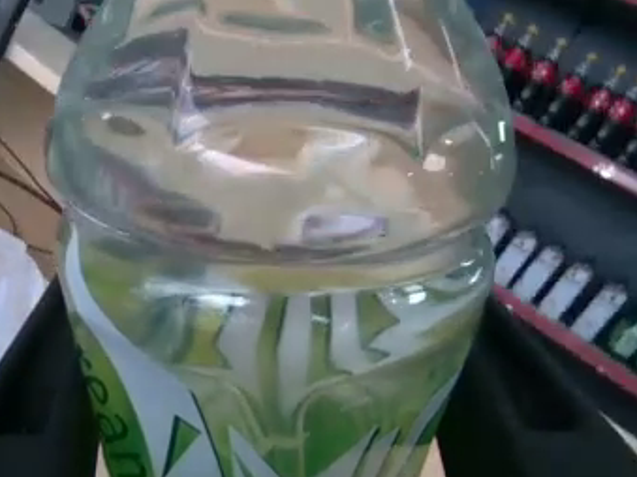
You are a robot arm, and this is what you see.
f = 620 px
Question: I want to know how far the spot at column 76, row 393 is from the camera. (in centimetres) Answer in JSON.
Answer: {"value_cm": 8}

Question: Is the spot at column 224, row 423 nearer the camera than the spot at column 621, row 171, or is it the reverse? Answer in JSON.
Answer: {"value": "spot at column 224, row 423"}

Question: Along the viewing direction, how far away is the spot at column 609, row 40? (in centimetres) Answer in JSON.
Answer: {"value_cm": 214}

